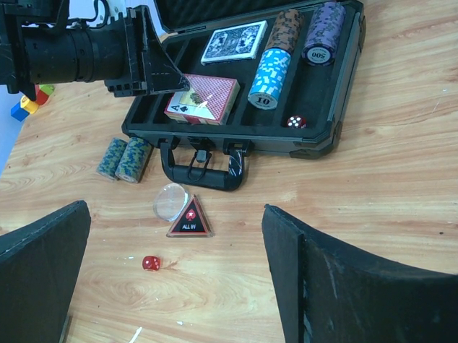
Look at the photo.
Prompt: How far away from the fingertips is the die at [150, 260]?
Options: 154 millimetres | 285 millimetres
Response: 285 millimetres

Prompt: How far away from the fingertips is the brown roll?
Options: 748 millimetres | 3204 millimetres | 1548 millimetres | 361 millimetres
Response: 361 millimetres

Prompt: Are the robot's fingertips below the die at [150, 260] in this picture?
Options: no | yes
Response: no

